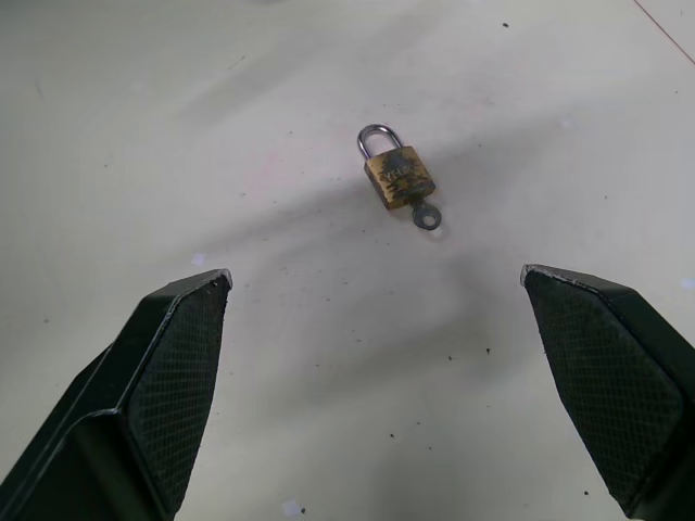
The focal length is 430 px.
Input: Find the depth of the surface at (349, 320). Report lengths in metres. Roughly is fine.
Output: It's 0.16 metres away.
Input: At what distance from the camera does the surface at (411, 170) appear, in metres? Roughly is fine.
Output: Its depth is about 0.17 metres.
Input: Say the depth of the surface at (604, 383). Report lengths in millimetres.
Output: 73 millimetres or so.
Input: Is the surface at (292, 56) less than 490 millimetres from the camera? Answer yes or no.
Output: yes
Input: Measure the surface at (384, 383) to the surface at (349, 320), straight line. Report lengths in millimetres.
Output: It comes to 26 millimetres.
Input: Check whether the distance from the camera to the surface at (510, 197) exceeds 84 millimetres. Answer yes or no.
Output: yes
